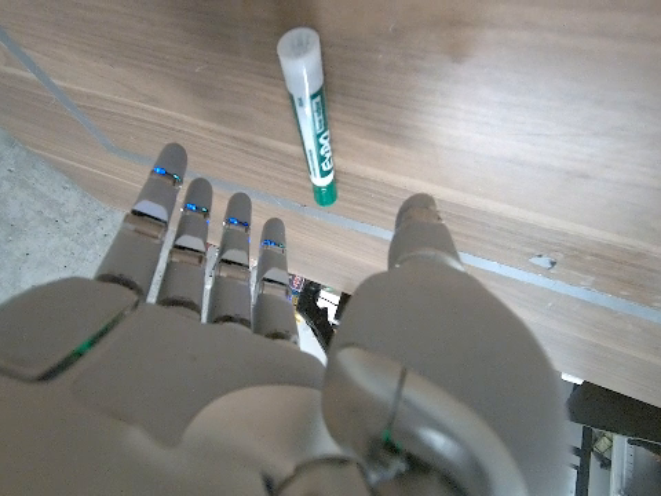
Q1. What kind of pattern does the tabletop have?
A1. It has a streaky wood-grain pattern.

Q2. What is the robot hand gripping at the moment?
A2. Nothing.

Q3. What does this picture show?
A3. A grey robotic hand is reaching over a wooden surface where a white and green marker lies.

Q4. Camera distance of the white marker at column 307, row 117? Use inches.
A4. 6.2 inches

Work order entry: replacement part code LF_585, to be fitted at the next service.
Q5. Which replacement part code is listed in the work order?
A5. The part code listed is LF_585.

